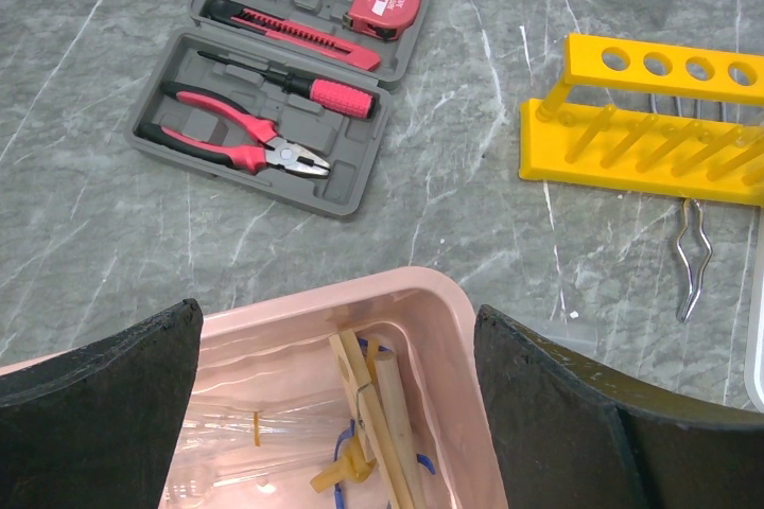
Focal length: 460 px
(1) If the gripper moved right, as seen from its wrist camera, would that carry it toward the tool kit?
A: no
B: yes
Solution: A
(2) If the photo were flipped vertically, which side would the tool kit be on, right or left?
A: right
B: left
Solution: B
